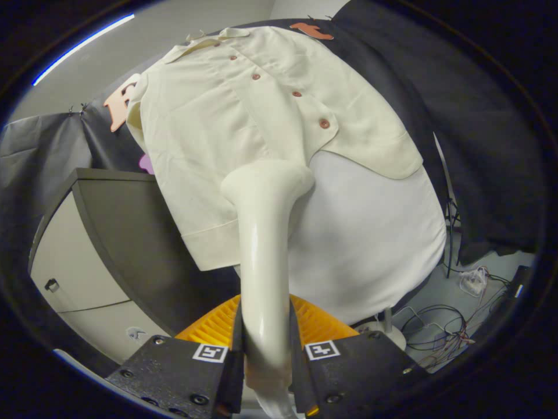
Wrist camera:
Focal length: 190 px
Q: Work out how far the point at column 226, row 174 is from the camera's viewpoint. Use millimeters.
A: Roughly 235 mm from the viewpoint.
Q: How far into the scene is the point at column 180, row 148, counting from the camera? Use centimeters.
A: Somewhere near 23.7 cm.
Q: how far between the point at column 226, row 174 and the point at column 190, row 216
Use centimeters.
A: Best guess: 8.0 cm.
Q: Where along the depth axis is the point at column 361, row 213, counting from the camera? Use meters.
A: The depth is 0.232 m.
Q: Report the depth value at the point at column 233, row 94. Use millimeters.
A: It's 243 mm away.
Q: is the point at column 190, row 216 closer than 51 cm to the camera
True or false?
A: true
